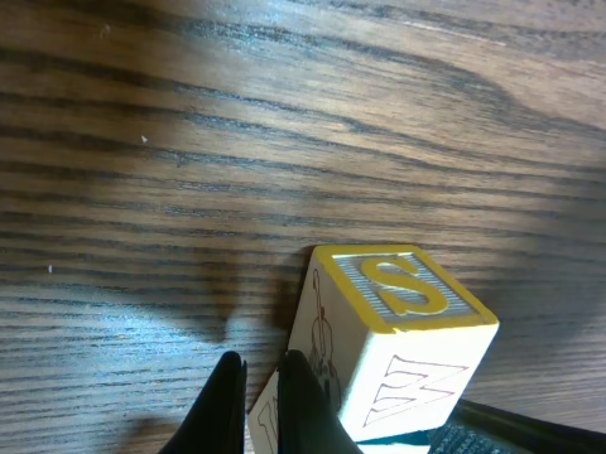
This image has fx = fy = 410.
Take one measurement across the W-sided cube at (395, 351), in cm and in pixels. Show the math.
Physical size ≈ 4.1 cm
Opposite edges: (307, 274), (455, 404)
Apparent size = sqrt((455 - 307)^2 + (404 - 274)^2) = 197 px
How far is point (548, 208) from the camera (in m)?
0.109
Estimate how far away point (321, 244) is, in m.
0.095
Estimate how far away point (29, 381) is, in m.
0.094
